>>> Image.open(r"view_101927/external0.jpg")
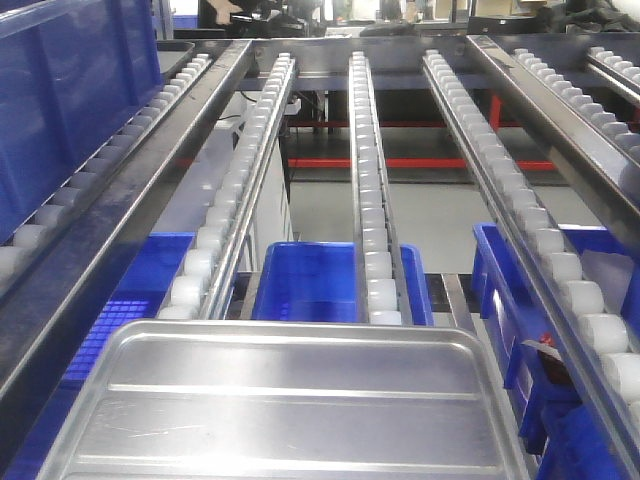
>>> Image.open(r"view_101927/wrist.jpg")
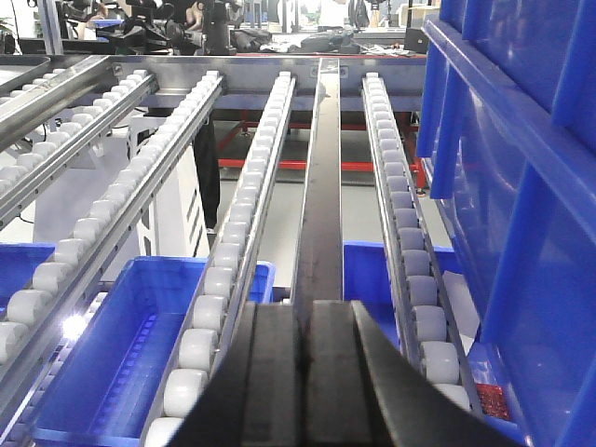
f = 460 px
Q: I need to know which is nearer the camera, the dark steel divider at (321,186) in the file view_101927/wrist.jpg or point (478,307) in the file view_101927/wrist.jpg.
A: point (478,307) in the file view_101927/wrist.jpg
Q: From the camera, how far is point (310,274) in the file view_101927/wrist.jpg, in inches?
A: 13.6
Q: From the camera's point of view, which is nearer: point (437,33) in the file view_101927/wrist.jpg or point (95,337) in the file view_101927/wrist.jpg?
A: point (437,33) in the file view_101927/wrist.jpg
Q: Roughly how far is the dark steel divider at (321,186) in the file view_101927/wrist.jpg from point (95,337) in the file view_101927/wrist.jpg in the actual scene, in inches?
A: 24.0
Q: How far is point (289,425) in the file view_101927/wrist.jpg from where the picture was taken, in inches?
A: 2.8
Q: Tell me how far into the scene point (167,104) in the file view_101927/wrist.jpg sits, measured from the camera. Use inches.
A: 39.9
